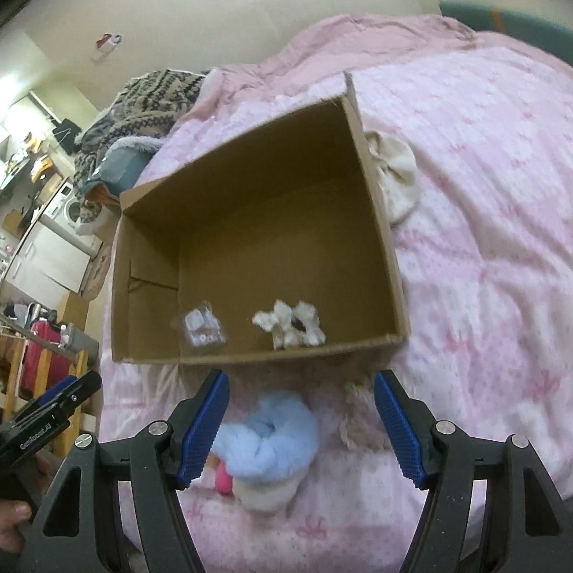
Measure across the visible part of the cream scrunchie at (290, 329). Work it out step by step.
Physical span ≈ 5.7 cm
Opposite edges: (257, 326), (320, 321)
Span in the image = √((320 - 257)² + (326 - 321)²) = 63 px
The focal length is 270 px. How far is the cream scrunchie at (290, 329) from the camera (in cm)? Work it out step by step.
Distance from the camera = focal length · physical span / span in the image = 270 · 5.7 / 63 = 24.4 cm
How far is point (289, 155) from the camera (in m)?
0.228
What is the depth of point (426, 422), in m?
0.079
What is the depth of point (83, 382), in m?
0.172
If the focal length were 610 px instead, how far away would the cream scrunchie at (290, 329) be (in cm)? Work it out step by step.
Distance from the camera = focal length · physical span / span in the image = 610 · 5.7 / 63 = 55.2 cm
